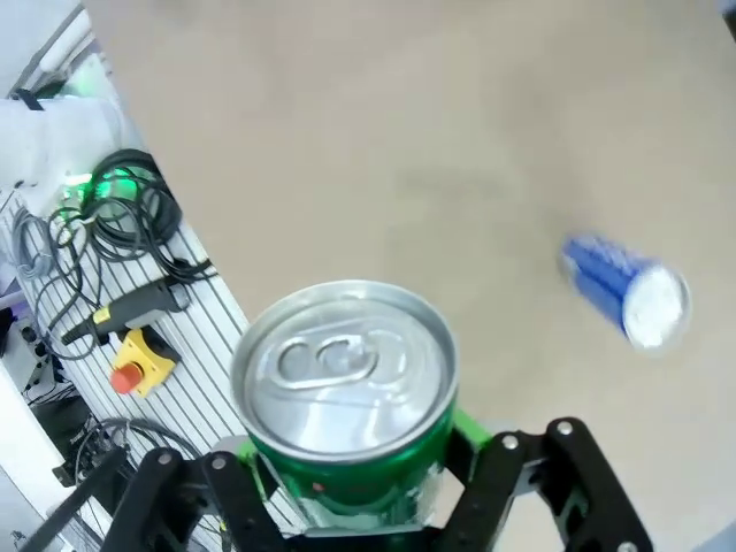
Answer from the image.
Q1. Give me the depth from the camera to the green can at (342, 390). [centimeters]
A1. 9.5 centimeters

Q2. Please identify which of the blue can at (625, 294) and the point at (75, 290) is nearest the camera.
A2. the blue can at (625, 294)

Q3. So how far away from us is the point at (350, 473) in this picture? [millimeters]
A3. 91 millimeters

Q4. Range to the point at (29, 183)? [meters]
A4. 0.359 meters

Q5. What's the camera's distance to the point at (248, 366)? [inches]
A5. 4.1 inches

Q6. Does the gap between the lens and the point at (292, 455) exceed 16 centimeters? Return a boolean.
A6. false

